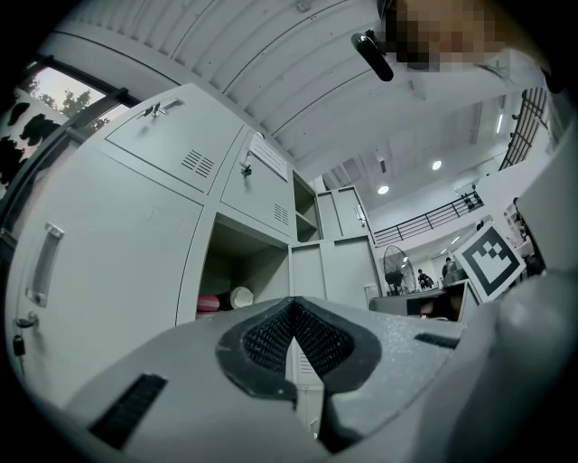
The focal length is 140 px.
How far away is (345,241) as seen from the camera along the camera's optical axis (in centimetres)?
40.6

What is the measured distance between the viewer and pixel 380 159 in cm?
392.5

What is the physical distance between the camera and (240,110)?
1.170m

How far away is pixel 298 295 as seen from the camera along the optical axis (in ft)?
1.244

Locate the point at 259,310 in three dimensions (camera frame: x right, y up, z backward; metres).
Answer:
(-0.021, -0.055, -0.084)

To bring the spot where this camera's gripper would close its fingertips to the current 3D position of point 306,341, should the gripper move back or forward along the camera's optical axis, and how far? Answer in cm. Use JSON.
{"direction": "back", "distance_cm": 2.4}

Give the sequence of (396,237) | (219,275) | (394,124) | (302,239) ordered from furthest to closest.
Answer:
1. (396,237)
2. (394,124)
3. (302,239)
4. (219,275)

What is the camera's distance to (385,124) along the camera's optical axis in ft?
3.904

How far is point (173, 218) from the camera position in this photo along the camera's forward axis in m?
0.202

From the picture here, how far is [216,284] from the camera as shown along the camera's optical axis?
1.916ft

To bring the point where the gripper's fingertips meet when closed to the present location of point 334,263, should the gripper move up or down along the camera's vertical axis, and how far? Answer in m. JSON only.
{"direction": "down", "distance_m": 0.044}

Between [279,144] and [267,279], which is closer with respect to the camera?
[267,279]

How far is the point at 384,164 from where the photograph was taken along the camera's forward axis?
13.243 feet

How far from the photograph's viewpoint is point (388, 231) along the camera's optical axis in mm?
5633

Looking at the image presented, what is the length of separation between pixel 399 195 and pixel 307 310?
24.950 feet

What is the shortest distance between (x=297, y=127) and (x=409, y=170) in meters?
5.503

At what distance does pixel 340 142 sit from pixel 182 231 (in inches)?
76.03

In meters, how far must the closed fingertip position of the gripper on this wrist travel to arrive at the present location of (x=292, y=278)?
0.305

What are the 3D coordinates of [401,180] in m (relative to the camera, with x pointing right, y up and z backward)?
(4.681, 2.102, -4.621)

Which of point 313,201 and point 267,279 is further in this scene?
point 313,201

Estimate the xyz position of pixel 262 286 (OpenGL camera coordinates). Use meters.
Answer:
(-0.105, -0.212, -0.489)

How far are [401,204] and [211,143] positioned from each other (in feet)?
25.245

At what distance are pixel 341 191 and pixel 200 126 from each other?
2.639 ft

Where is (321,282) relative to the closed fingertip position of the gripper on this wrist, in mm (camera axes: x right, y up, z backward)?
(81, -97, -262)

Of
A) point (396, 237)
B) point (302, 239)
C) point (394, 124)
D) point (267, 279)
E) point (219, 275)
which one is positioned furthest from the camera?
point (396, 237)

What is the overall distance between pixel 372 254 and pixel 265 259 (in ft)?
1.248
